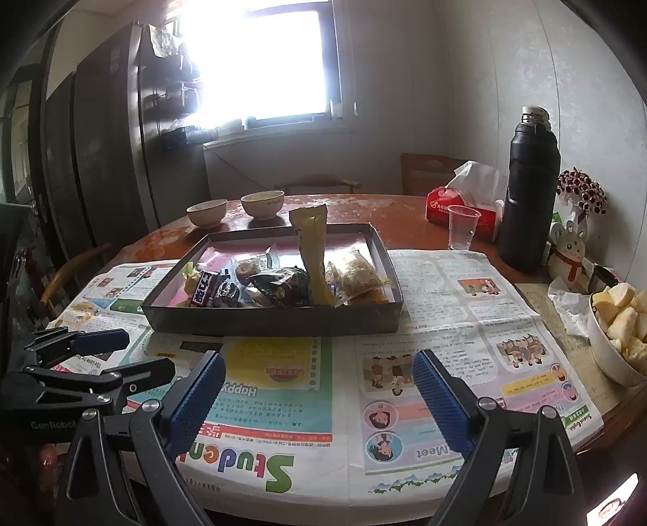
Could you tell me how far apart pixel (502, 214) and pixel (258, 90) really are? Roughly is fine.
149 cm
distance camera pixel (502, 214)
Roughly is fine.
42 cm
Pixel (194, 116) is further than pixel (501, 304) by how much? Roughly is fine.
70 cm
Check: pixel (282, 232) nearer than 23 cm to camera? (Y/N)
N
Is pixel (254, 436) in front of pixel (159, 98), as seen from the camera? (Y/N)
Y
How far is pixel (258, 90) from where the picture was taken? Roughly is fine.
115 cm
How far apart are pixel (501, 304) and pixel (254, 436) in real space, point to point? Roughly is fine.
33 cm
